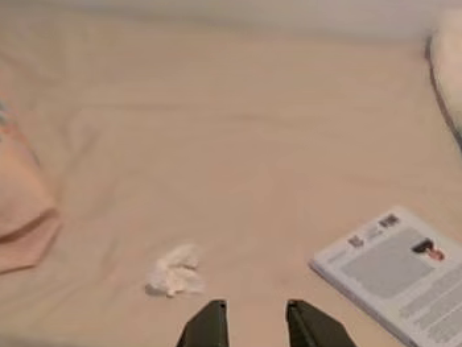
Which side edge, right or left, could the booklet near (436, 294) reach only after the longer sideways trip? left
The arm must reach the booklet near (436, 294), starting from the white tissue near (174, 275); which direction across the image is that, left or right? right
